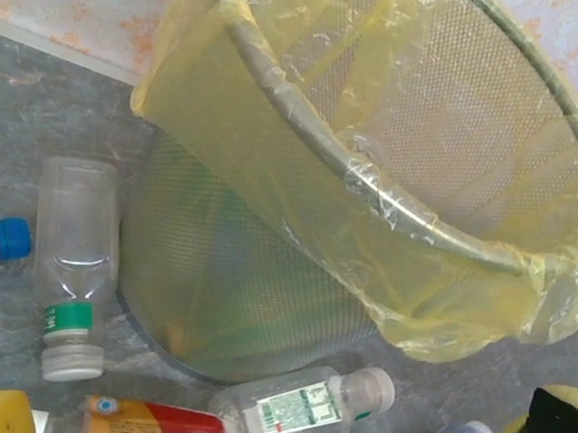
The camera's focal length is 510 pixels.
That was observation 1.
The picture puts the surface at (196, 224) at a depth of 0.306 m.
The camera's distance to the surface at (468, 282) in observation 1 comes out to 0.217 m.
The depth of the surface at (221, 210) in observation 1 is 0.277 m.
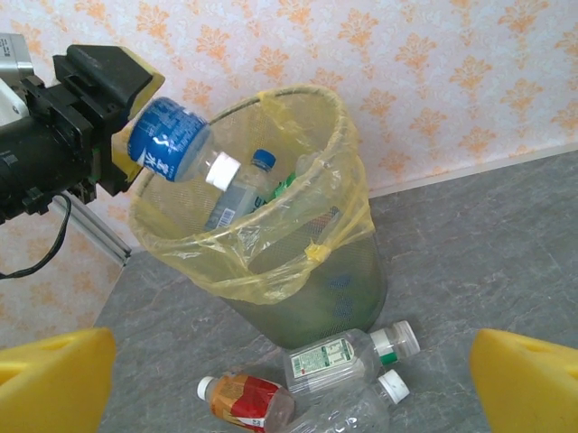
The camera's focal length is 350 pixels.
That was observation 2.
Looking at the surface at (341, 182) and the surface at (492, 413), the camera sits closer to the surface at (492, 413).
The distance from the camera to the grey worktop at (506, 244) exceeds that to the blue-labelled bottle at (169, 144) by 0.208 m.
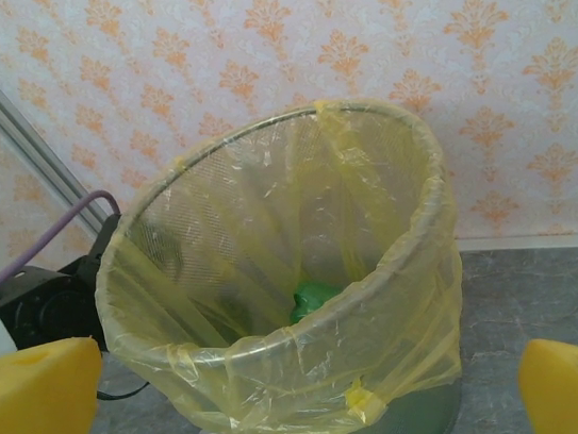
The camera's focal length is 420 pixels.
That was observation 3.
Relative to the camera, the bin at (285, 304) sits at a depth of 0.508 m.
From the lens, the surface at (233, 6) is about 0.467 m away.
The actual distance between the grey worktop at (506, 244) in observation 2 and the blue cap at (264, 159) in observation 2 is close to 0.362 m.
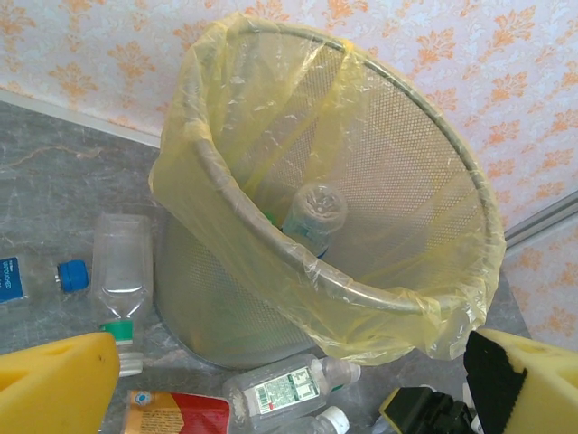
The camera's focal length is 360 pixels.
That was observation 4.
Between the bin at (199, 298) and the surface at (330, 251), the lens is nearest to the bin at (199, 298).
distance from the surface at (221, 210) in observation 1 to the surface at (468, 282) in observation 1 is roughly 0.133 m
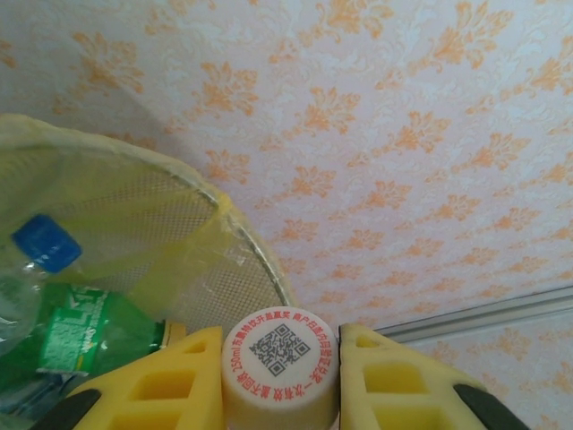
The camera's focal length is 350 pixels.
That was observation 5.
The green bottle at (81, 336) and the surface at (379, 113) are 0.297 m apart.
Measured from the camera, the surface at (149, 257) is 0.248 m away.
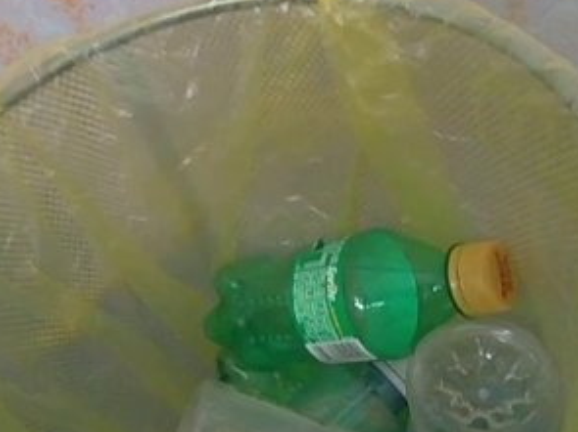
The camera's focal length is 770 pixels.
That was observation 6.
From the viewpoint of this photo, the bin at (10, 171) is 0.314 m away.
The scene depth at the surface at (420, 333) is 0.344 m.
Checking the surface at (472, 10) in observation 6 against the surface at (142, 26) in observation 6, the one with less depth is the surface at (472, 10) in observation 6.
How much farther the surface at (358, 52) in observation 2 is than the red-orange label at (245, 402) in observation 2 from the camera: 0.117 m.
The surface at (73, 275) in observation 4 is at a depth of 0.350 m.
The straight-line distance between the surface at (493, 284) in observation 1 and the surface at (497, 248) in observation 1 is 0.019 m.
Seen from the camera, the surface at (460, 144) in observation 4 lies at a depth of 0.332 m.
